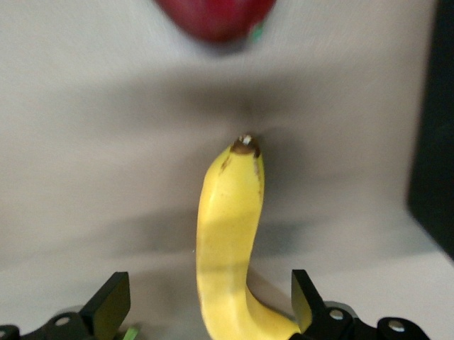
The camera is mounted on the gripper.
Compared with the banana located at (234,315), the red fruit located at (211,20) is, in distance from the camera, closer.
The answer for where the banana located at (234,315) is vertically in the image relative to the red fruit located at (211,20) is down.
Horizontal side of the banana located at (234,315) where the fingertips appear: left
